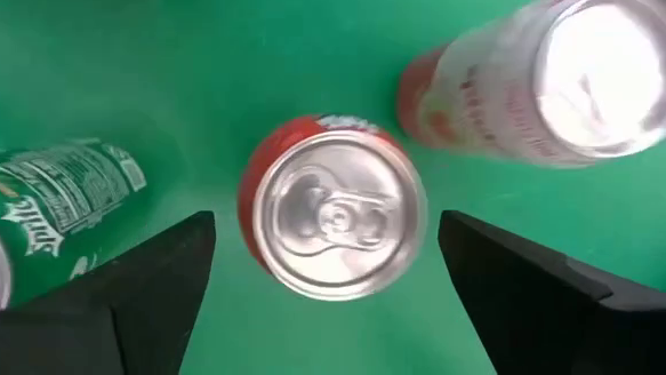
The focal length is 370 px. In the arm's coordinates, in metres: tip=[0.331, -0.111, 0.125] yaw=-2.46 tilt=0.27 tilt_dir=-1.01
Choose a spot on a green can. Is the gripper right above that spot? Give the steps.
Green can: pixel (33, 204)
Where the gripper would land: (335, 224)
Offset right in the picture ≈ -0.097 m
Offset up in the picture ≈ 0.006 m
Picture right, in the arm's axes = (cos(yaw), sin(yaw)) = (cos(-2.46), sin(-2.46)) = (-0.777, -0.630)
Picture up, in the arm's axes = (-sin(yaw), cos(yaw)) = (0.630, -0.777)
Move = offset right × picture right + offset up × picture up = -0.097 × (-0.777, -0.630) + 0.006 × (0.630, -0.777) = (0.079, 0.056) m
Target = tip + move = (0.331, -0.111) + (0.079, 0.056) = (0.410, -0.055) m
Length of the move = √(0.079² + 0.056²) = 0.097 m
Lined up (within 0.02 m)? 0.097 ≥ 0.02, so no
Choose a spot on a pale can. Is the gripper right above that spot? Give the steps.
Pale can: pixel (543, 84)
Where the gripper would land: (335, 224)
Offset right in the picture ≈ 0.067 m
Offset up in the picture ≈ 0.045 m
Picture right, in the arm's axes = (cos(yaw), sin(yaw)) = (cos(-2.46), sin(-2.46)) = (-0.777, -0.630)
Picture up, in the arm's axes = (-sin(yaw), cos(yaw)) = (0.630, -0.777)
Move = offset right × picture right + offset up × picture up = 0.067 × (-0.777, -0.630) + 0.045 × (0.630, -0.777) = (-0.024, -0.077) m
Target = tip + move = (0.331, -0.111) + (-0.024, -0.077) = (0.307, -0.188) m
Length of the move = √((-0.024)² + (-0.077)²) = 0.081 m
Lined up (within 0.02 m)? 0.081 ≥ 0.02, so no
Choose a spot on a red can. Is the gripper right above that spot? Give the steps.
Red can: pixel (331, 207)
Where the gripper would land: (335, 224)
Offset right in the picture ≈ -0.002 m
Offset up in the picture ≈ 0.005 m
Picture right, in the arm's axes = (cos(yaw), sin(yaw)) = (cos(-2.46), sin(-2.46)) = (-0.777, -0.630)
Picture up, in the arm's axes = (-sin(yaw), cos(yaw)) = (0.630, -0.777)
Move = offset right × picture right + offset up × picture up = -0.002 × (-0.777, -0.630) + 0.005 × (0.630, -0.777) = (0.005, -0.003) m
Target = tip + move = (0.331, -0.111) + (0.005, -0.003) = (0.336, -0.114) m
Length of the move = √(0.005² + (-0.003)²) = 0.006 m
Lined up (within 0.02 m)? 0.006 < 0.02, so yes
